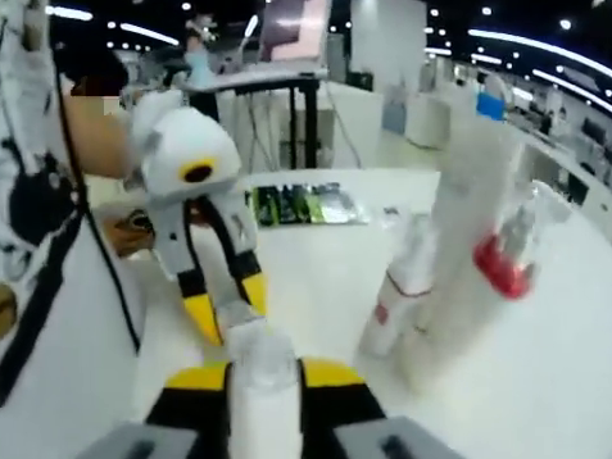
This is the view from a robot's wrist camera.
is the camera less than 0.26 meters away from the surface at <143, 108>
yep
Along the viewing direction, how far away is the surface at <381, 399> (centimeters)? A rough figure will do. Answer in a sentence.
The range from the camera to the surface at <381, 399> is 18 centimeters.
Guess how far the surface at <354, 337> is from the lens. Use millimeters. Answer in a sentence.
The estimated depth of the surface at <354, 337> from the camera is 229 millimeters.
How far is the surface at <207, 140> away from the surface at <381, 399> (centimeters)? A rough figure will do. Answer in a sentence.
The surface at <207, 140> and the surface at <381, 399> are 24 centimeters apart.
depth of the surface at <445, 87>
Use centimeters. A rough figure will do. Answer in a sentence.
The surface at <445, 87> lies at roughly 270 centimeters from the camera.
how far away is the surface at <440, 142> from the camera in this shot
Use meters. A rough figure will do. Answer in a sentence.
The surface at <440, 142> appears at a camera distance of 3.14 meters.
